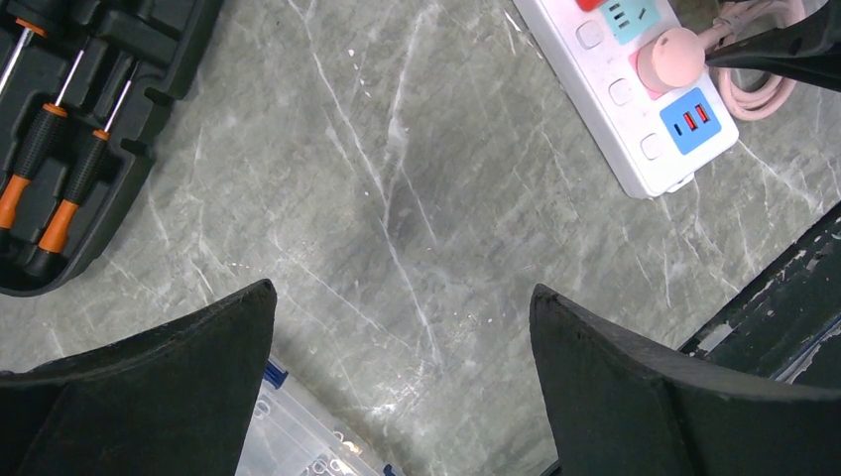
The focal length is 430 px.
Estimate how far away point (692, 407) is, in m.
0.060
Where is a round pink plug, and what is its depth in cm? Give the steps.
Position in the image: (669, 59)
Edge pixels: (657, 37), (685, 85)
Size in pixels = √((685 − 657)² + (85 − 37)²) = 56 px
Actual size ≈ 3.4 cm
Distance = focal length × actual size / size in pixels = 430 × 3.4 / 56 = 26.1 cm
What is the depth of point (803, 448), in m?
0.047
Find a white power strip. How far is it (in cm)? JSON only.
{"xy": [660, 134], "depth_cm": 28.1}
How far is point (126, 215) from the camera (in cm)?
28.1
